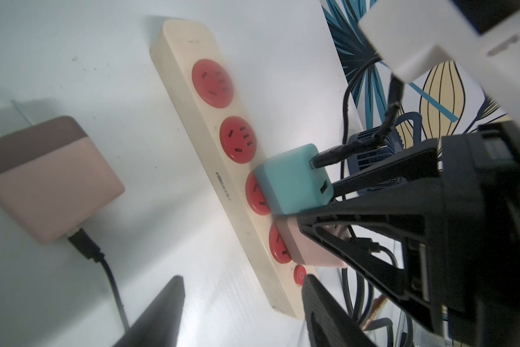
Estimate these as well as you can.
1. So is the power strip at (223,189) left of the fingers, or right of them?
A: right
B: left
B
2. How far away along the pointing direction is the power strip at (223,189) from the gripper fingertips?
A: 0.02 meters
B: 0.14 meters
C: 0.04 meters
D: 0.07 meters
D
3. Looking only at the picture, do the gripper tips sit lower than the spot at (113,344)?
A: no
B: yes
A
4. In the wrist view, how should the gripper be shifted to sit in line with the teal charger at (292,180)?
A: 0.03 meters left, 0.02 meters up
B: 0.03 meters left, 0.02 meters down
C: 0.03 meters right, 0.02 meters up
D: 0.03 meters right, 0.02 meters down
C
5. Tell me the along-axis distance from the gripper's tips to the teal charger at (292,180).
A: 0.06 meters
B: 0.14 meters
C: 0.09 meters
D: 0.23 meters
A
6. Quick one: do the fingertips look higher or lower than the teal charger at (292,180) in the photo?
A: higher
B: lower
B
